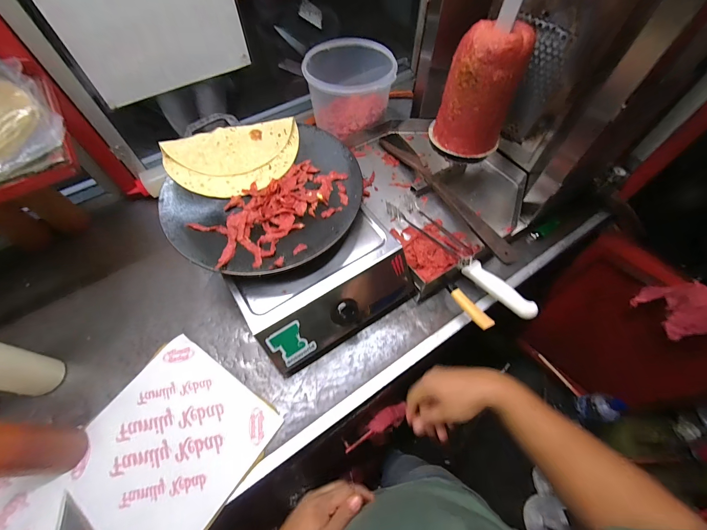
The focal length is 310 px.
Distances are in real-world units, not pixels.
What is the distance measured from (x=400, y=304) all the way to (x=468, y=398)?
8.31 inches

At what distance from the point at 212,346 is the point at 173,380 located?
0.079 m

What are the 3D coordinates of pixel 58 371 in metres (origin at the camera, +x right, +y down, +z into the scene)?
(-0.507, 0.182, 0.524)

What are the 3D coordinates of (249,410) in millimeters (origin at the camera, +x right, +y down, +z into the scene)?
(-169, 235, 493)

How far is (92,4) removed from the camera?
50.4cm

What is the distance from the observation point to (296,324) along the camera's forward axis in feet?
1.545

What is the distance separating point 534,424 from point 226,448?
1.432 feet

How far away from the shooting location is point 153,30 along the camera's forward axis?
0.578 metres

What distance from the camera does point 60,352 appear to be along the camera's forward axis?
54.9cm

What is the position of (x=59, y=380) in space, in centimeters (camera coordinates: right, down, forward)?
(-50.6, 19.9, 52.6)

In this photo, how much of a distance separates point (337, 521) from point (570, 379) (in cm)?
108.1

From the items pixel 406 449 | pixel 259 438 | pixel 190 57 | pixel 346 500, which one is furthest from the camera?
pixel 406 449

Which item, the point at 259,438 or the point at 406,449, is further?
the point at 406,449

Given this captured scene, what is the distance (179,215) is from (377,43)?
1.975ft

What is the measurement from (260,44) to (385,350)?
1.647m

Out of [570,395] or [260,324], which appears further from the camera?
[570,395]

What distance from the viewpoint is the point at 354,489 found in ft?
1.438

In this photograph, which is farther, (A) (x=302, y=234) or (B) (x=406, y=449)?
(B) (x=406, y=449)

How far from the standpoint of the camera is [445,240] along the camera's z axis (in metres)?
0.601

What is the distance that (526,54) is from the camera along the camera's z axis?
1.533ft

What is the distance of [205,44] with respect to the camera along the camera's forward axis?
628 millimetres

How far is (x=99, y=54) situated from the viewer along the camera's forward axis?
553 mm

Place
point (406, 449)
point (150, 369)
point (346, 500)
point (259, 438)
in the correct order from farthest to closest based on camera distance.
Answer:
point (406, 449) > point (150, 369) > point (259, 438) > point (346, 500)
